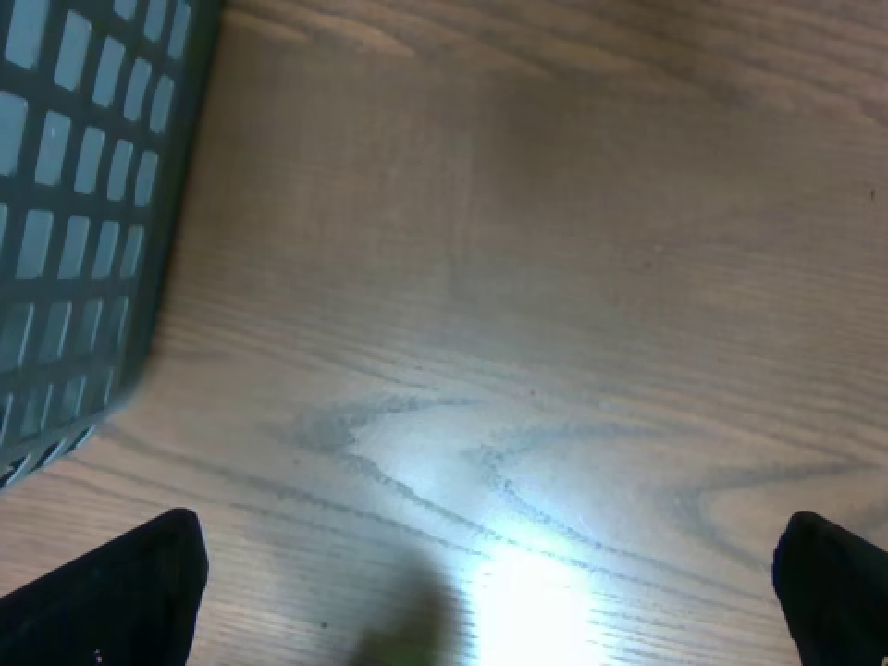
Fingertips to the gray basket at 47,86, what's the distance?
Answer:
~8.9 inches
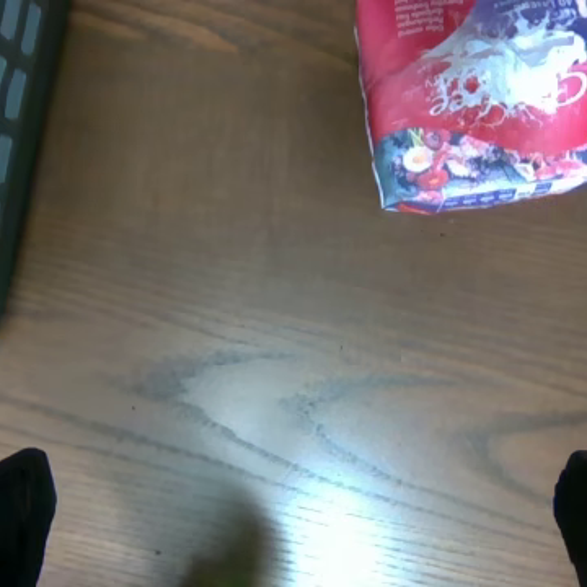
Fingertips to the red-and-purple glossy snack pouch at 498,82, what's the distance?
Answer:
~9.4 inches
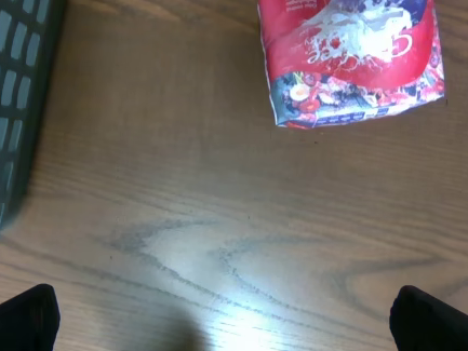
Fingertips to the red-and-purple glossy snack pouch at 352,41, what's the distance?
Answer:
~9.4 inches
